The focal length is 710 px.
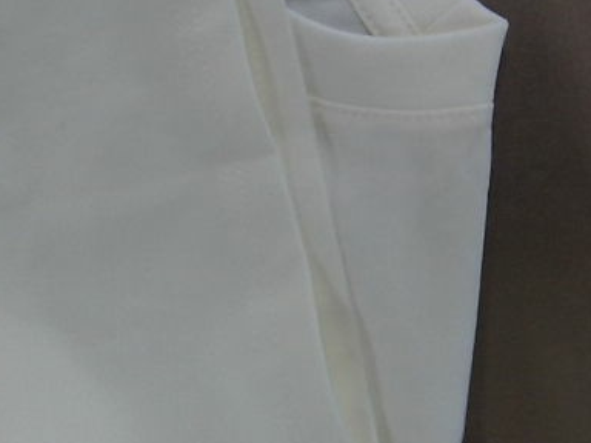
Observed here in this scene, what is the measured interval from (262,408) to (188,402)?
0.02 metres

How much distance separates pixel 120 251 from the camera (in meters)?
0.21

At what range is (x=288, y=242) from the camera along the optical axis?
0.20m

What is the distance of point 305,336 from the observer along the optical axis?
0.20 metres

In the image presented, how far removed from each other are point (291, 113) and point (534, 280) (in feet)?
0.27

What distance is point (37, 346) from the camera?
8.44 inches

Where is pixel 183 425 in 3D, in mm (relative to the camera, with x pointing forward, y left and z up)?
(207, 31, -57)

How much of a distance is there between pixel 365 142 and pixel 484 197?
0.118ft

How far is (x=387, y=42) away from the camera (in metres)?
0.19

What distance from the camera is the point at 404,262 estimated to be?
0.20 metres

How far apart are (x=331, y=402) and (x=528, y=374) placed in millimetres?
55

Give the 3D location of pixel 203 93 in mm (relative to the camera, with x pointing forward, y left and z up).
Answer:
(202, 26, 36)

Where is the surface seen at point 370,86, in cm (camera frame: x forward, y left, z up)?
(19.3, -2.0, 3.7)

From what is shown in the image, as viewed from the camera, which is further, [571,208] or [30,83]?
[30,83]

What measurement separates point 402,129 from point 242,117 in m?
0.04

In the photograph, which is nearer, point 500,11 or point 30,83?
point 500,11

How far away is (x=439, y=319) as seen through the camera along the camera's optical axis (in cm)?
19.4

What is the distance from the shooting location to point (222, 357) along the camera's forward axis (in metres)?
0.20

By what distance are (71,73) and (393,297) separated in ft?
0.37

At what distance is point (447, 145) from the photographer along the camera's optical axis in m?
0.19

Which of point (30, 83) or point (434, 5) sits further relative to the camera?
point (30, 83)
